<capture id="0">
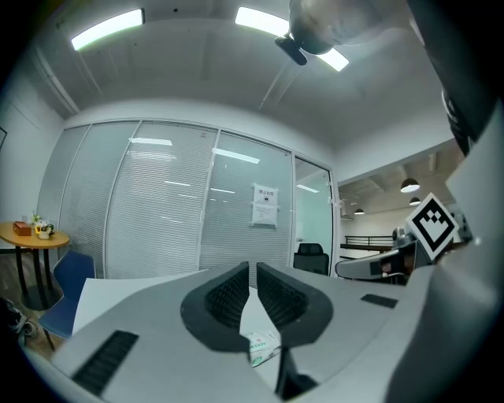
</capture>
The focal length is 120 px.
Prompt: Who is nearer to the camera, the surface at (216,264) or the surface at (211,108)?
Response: surface at (216,264)

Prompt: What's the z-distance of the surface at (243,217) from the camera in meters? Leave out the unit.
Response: 1.35

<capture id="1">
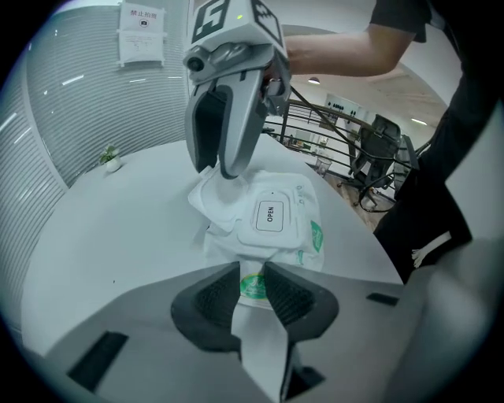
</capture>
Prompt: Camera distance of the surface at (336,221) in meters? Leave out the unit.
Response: 0.18

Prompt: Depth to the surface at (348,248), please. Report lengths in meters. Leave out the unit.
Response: 0.15

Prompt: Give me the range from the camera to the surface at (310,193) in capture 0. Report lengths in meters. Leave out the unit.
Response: 1.89

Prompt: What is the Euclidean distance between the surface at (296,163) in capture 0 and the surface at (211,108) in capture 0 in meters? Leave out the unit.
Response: 1.62

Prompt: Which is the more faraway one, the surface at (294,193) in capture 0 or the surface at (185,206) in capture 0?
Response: surface at (294,193) in capture 0

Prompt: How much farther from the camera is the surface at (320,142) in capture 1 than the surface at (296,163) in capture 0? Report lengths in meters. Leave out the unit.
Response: 0.38

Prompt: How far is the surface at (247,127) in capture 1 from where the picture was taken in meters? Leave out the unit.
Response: 0.09

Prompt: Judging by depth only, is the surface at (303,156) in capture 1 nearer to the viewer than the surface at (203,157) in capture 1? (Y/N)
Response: N

